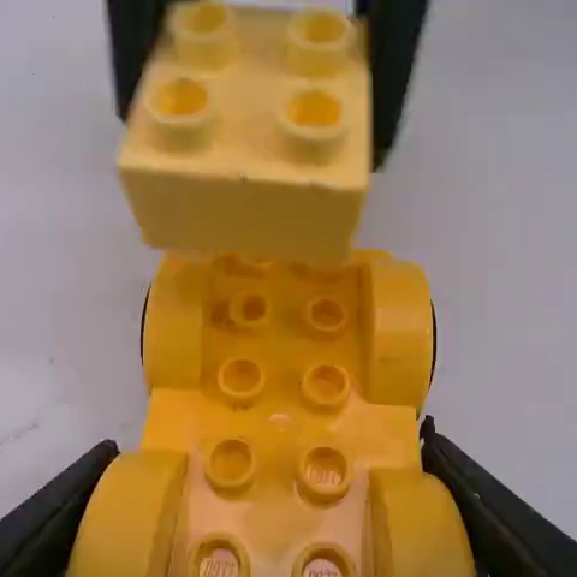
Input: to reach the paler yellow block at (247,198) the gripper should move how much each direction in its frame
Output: left 0.1 inches, up 2.3 inches, back 0.4 inches
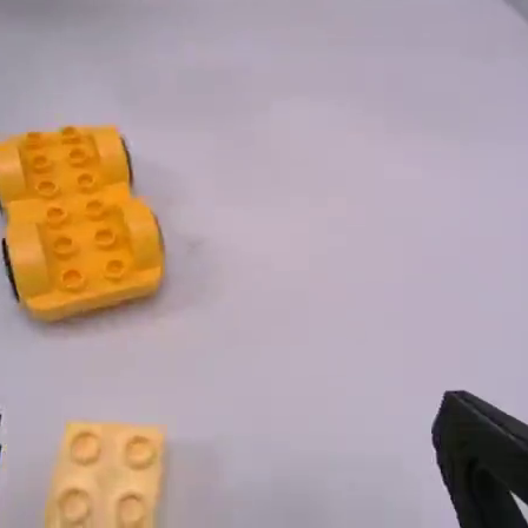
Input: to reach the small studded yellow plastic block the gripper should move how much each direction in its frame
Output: left 1.3 inches, down 1.9 inches, forward 0.8 inches
